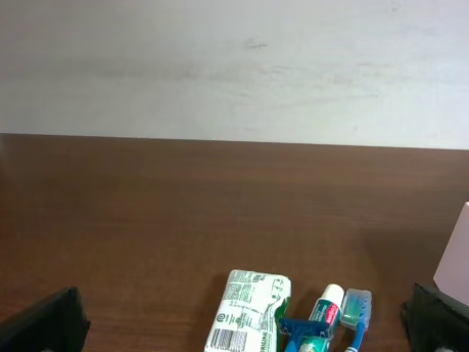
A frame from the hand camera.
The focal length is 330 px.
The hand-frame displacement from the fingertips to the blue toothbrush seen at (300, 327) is 4 cm right, 14 cm down and 11 cm forward.
